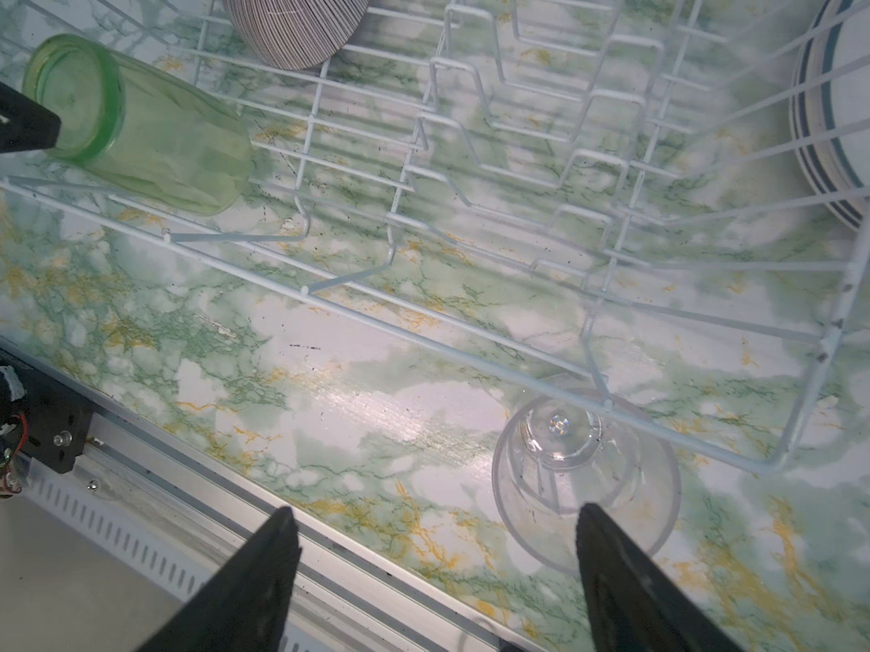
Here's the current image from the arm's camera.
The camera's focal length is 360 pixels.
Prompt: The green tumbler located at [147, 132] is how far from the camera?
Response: 20.7 centimeters

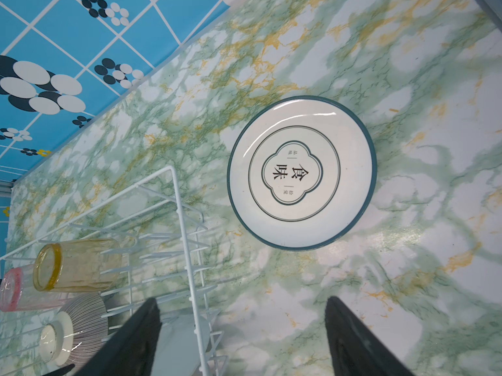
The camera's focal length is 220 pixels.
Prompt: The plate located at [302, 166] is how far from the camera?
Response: 27.5 centimeters

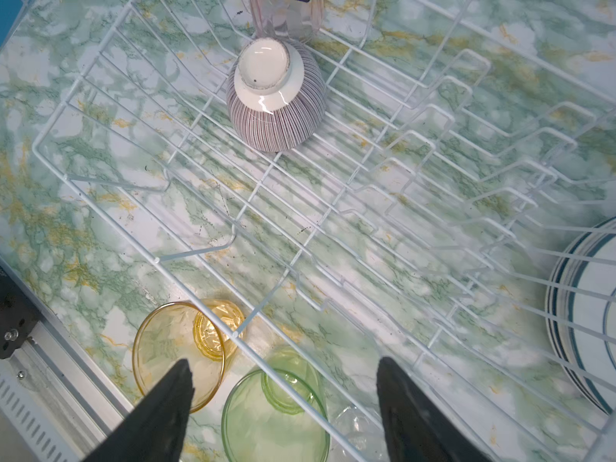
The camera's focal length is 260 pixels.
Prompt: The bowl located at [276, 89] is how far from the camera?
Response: 23.8 centimeters

